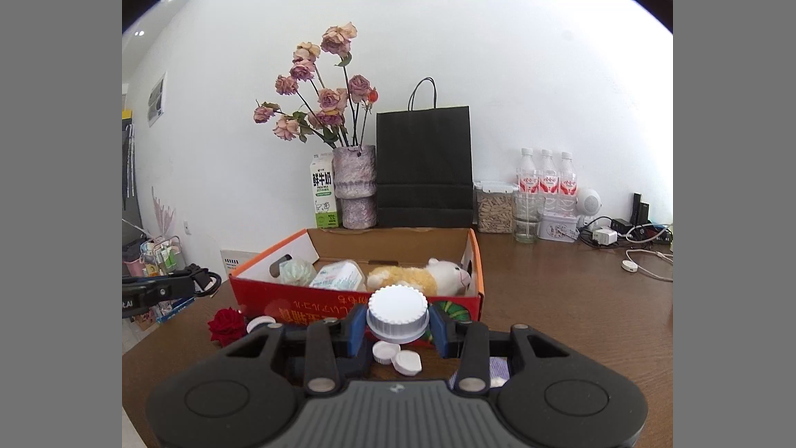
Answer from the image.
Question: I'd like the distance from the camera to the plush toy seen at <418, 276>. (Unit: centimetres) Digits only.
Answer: 30.7

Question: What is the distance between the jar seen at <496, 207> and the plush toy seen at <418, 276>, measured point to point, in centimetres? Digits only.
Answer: 40.2

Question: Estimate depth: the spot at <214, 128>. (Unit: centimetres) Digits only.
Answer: 90.8

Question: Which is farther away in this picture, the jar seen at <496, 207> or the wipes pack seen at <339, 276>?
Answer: jar

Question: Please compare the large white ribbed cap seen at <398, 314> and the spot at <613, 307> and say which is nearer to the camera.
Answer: large white ribbed cap seen at <398, 314>

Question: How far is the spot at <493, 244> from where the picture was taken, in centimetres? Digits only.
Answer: 56.4

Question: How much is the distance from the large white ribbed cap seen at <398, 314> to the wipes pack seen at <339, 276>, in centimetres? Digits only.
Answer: 18.8

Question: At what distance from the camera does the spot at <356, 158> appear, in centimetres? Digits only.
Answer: 66.3

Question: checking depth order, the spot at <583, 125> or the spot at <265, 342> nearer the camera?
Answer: spot at <265, 342>

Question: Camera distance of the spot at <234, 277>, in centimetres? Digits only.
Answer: 29.8

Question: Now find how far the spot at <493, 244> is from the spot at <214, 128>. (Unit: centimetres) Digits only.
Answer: 130.4

